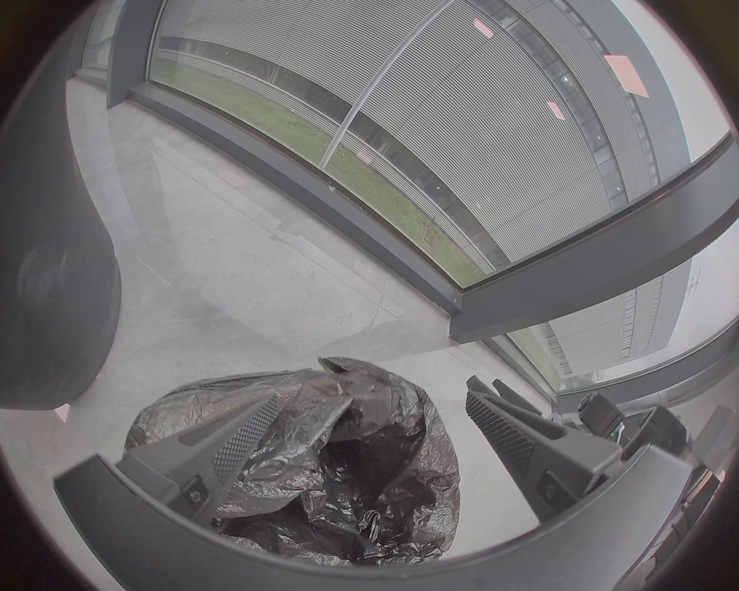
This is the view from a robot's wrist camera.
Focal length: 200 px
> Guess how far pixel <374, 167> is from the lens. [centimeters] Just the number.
40.0
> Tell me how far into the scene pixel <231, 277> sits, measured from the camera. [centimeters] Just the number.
29.6
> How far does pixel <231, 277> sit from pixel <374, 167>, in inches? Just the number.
14.6
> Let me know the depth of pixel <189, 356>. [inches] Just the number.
8.8
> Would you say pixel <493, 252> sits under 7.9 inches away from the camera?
No.
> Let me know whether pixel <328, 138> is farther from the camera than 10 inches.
Yes.
